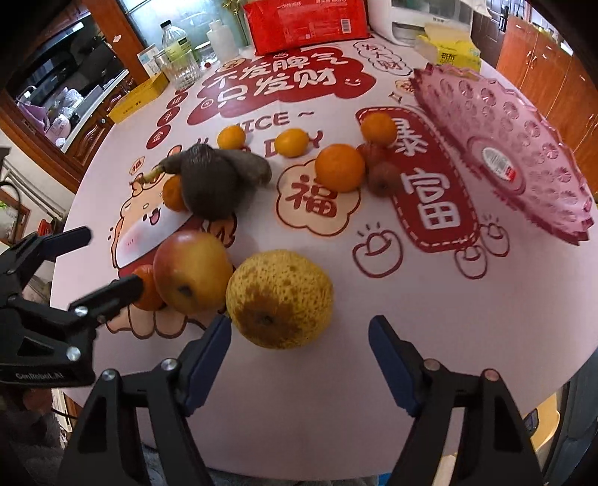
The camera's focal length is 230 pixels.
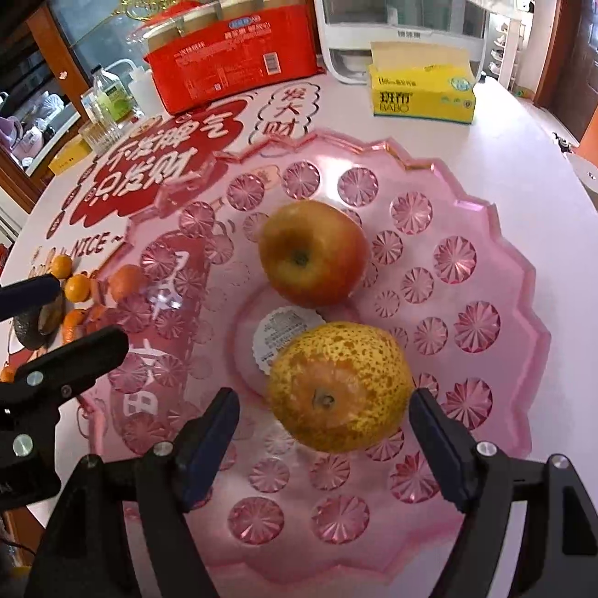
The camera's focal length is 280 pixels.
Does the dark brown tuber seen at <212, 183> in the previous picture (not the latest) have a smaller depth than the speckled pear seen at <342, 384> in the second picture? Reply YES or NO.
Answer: NO.
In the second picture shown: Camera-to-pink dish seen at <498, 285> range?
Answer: 12.9 cm.
